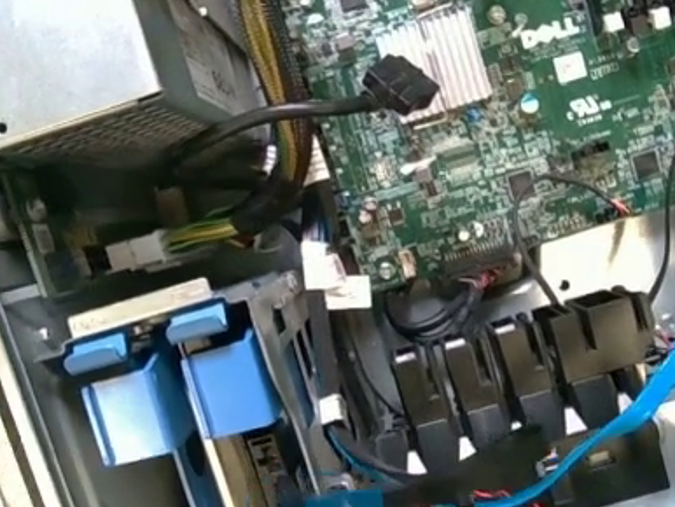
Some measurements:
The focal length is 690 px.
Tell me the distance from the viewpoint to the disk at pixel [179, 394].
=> 21.9 cm
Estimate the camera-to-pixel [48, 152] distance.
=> 21.5 cm
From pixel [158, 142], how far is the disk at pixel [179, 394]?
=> 9.3 cm
